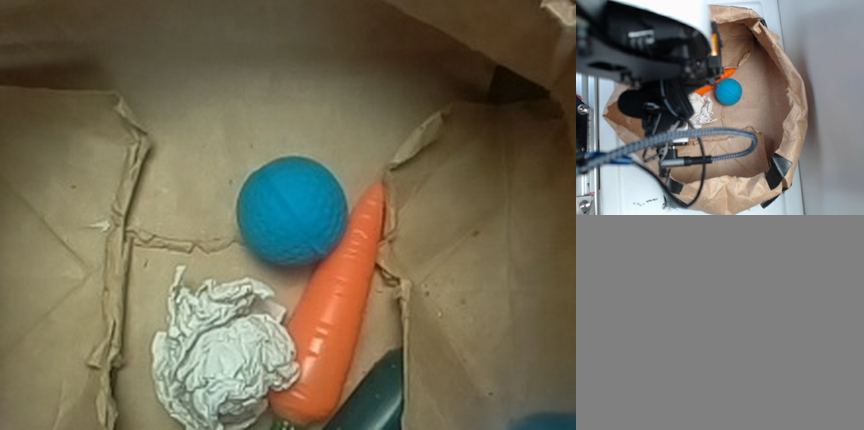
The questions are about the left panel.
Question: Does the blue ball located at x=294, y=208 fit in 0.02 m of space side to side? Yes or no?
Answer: no

